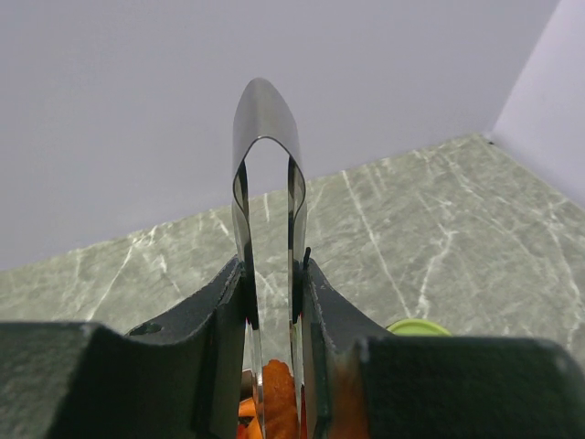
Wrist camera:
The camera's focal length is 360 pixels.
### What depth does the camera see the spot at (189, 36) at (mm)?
381 mm

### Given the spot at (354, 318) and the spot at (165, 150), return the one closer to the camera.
the spot at (354, 318)

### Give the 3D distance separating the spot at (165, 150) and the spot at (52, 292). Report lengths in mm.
230 mm

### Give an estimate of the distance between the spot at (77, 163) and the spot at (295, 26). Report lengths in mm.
308 mm

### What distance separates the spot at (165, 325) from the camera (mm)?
78 mm

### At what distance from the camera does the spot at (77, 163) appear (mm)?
423 mm

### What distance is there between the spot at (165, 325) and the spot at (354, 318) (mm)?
43 mm

